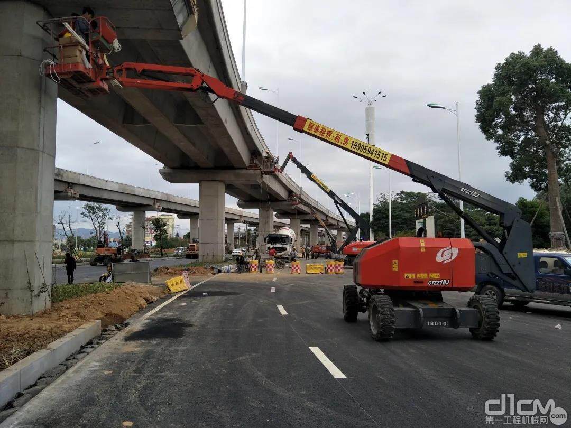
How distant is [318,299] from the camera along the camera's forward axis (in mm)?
15359

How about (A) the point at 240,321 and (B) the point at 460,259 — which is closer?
(B) the point at 460,259

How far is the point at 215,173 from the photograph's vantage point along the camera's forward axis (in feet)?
121

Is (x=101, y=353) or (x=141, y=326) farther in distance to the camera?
(x=141, y=326)

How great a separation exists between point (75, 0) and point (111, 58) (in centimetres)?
505

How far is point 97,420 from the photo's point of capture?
450 centimetres

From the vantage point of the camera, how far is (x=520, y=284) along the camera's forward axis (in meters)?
10.2

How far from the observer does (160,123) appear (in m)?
21.9

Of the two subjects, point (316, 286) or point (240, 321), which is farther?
point (316, 286)

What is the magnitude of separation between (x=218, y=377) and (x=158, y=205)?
58.4 metres

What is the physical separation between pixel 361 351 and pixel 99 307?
7305 mm

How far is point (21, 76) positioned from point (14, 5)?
1.81m

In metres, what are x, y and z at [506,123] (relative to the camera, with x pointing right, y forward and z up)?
(16.82, 31.77, 6.89)

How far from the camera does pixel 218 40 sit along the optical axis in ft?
52.2

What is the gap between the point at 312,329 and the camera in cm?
948

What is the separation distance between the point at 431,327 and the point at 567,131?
29.5 metres

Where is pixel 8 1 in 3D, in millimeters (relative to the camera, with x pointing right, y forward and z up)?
(-6604, 9969, 5078)

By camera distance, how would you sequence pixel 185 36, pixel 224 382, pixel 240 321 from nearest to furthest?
pixel 224 382, pixel 240 321, pixel 185 36

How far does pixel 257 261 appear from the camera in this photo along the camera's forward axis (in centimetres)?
3048

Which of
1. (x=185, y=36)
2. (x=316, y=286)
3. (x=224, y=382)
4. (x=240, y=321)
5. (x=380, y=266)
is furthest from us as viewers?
(x=316, y=286)

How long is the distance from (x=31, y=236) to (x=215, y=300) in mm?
6546

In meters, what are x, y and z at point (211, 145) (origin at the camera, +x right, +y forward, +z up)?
(-5.47, 31.00, 5.12)

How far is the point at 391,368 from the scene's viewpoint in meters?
6.44
